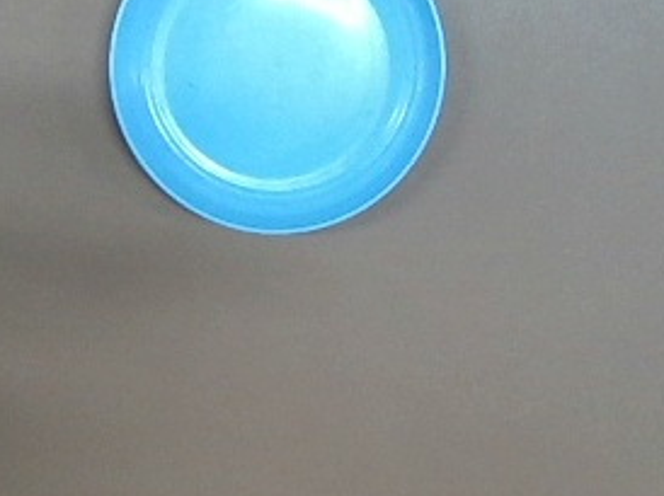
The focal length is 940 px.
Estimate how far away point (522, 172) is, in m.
0.583
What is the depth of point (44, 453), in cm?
62.4
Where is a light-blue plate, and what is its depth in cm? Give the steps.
Position in the image: (277, 35)
Edges: (110, 66), (444, 66)
Apparent size = 444 - 110 = 334 px
Actual size: about 19.9 cm
Distance = focal length * actual size / apparent size = 940 * 19.9 / 334 = 56.0 cm
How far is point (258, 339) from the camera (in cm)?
60.6
